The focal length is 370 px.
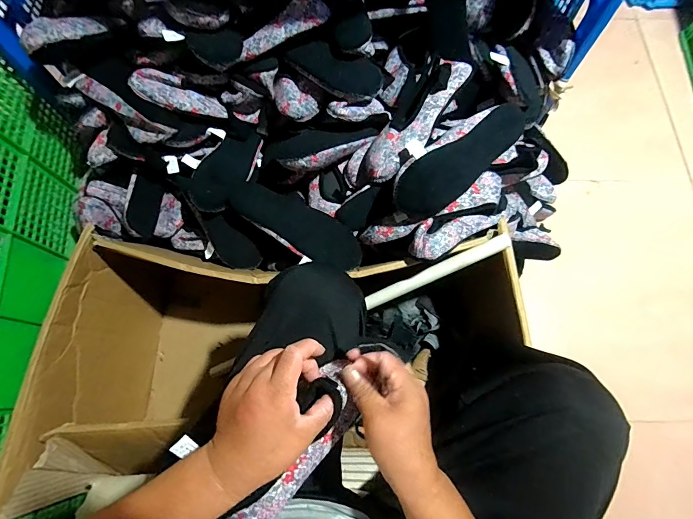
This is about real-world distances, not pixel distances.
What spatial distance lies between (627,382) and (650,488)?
9.86 inches

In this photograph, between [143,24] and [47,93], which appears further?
[47,93]

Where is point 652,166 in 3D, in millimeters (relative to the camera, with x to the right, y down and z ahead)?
(856, -261, 1037)

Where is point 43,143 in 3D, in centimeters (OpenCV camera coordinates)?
(-58.6, -22.4, 71.6)

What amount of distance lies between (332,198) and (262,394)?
0.431 meters

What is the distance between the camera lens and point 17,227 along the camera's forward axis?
64.0 cm

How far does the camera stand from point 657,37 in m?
1.221

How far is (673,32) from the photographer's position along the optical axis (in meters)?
1.222

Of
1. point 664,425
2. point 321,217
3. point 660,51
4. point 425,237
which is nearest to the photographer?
point 425,237

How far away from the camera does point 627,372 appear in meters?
0.957

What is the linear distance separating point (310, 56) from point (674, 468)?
1.221 meters

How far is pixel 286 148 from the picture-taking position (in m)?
0.709

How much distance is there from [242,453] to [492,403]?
0.988 ft

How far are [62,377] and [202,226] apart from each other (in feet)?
1.100

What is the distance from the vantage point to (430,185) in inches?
23.26

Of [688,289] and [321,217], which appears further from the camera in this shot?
[688,289]

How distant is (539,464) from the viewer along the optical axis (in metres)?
0.393

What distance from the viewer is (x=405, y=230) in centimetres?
64.5

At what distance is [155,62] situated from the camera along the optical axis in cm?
68.9

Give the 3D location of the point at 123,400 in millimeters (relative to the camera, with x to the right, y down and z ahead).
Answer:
(-449, 285, 745)

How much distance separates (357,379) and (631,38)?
1514 millimetres

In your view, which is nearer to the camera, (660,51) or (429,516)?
(429,516)

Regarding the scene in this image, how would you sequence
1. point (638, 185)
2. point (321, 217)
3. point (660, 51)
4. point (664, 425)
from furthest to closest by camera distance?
point (660, 51) > point (638, 185) > point (664, 425) > point (321, 217)
